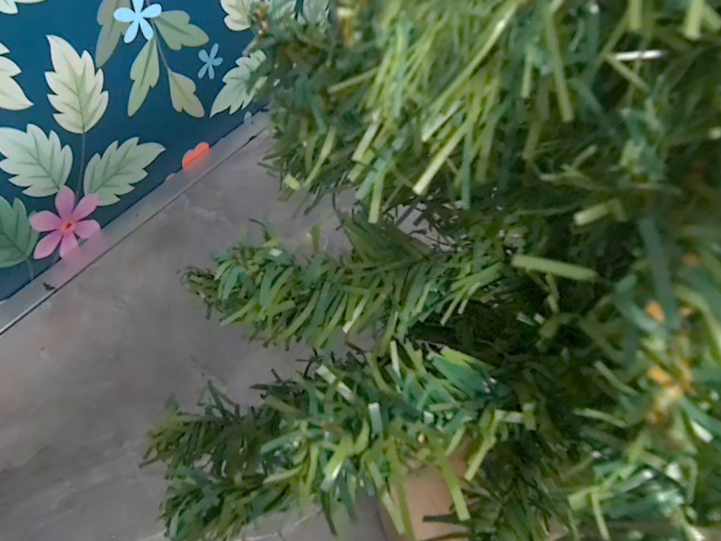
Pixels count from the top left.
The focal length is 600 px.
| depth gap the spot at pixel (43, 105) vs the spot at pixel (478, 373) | 237 mm. |
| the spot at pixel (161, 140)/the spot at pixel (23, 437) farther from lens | The spot at pixel (161, 140). |
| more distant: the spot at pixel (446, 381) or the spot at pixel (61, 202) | The spot at pixel (61, 202). |
